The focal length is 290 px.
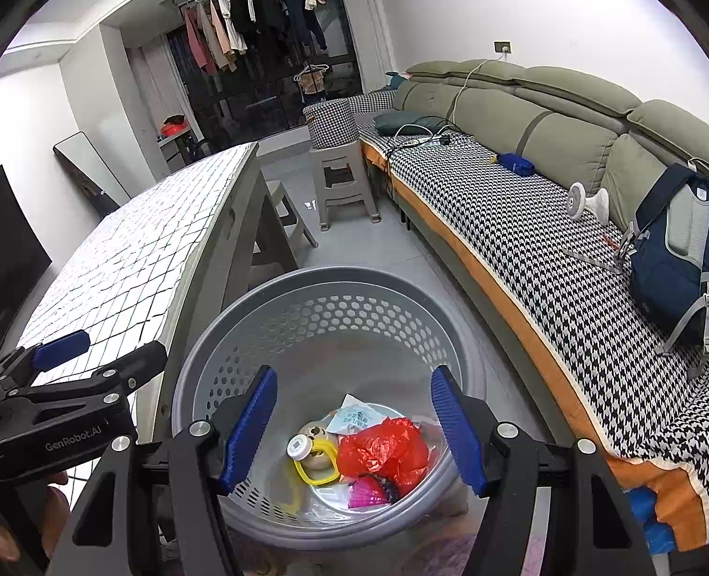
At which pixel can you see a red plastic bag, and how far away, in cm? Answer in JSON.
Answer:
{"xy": [385, 449], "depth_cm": 30.7}

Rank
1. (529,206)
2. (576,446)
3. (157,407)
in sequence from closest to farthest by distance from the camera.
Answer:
(576,446) → (157,407) → (529,206)

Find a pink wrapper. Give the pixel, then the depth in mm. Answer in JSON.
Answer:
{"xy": [369, 491], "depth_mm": 322}

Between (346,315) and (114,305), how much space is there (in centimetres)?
35.0

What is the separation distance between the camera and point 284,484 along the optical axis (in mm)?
327

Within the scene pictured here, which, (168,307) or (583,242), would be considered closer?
(168,307)

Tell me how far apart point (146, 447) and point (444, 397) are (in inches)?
4.17

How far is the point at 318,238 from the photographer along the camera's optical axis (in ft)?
5.634

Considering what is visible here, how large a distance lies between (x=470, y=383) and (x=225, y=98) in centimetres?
403.1

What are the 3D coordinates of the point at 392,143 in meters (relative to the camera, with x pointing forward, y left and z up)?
(1.424, -0.203, 0.787)

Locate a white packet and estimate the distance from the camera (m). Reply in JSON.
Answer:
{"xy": [354, 416], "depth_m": 0.394}

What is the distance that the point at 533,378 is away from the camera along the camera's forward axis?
0.623 m

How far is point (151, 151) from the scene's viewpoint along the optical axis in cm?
192.1

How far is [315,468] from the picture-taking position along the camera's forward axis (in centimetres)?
36.0

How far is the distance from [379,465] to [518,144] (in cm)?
133.9

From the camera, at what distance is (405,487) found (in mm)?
298

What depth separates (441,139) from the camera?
1.295 m

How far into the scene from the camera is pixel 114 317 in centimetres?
29.8

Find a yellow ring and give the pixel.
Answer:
(316, 466)

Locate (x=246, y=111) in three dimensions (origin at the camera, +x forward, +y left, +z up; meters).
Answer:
(3.026, 1.375, 2.297)

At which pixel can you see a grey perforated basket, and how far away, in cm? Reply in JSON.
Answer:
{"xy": [240, 323], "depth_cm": 29.5}

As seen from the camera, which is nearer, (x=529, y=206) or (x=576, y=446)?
(x=576, y=446)
